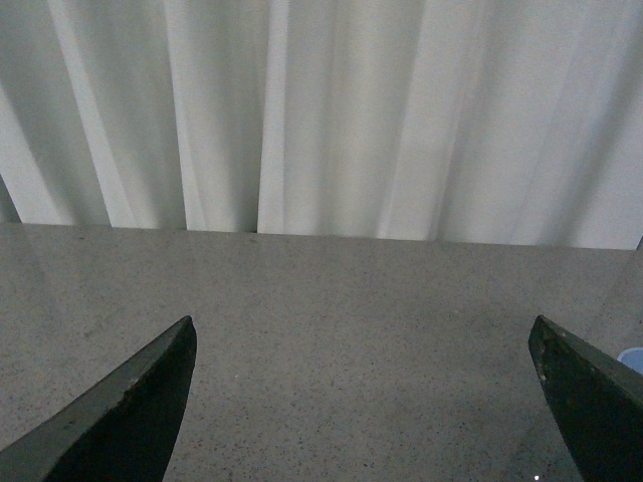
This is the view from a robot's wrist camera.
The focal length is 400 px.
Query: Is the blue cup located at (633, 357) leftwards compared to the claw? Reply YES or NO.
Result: NO
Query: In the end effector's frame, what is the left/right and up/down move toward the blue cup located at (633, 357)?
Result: right: 0.265 m, down: 0.189 m
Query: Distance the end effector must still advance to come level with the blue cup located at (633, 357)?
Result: ~0.174 m
